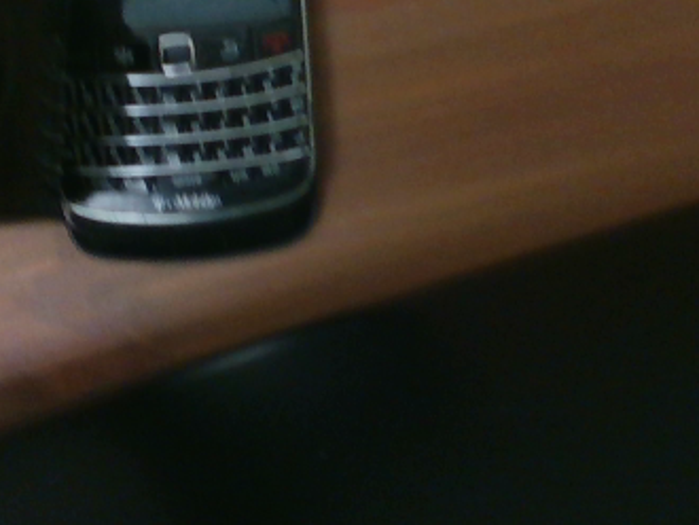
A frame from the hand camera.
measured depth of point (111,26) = 0.285 meters
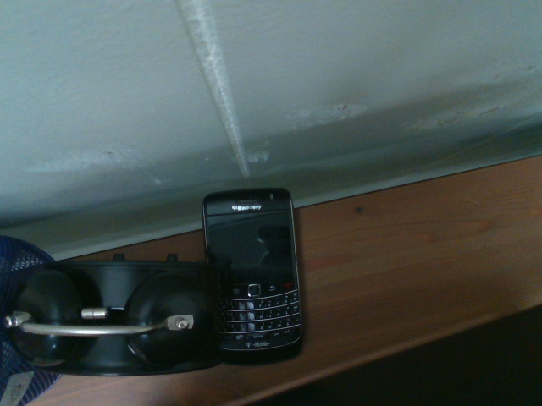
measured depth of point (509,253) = 0.354 meters
